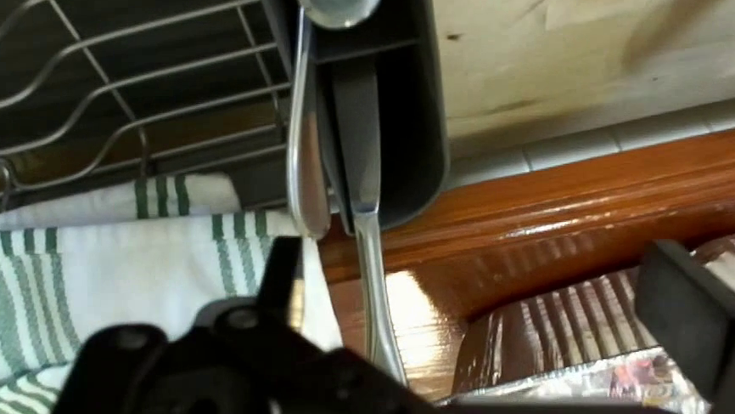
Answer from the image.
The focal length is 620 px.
| depth of the point at (x=37, y=5) | 30.2 cm |
| depth of the striped towel at (x=142, y=268) | 32.9 cm |
| depth of the point at (x=682, y=241) | 36.3 cm |
| depth of the point at (x=168, y=208) | 33.0 cm |
| depth of the point at (x=414, y=330) | 40.6 cm |
| depth of the point at (x=730, y=317) | 12.7 cm |
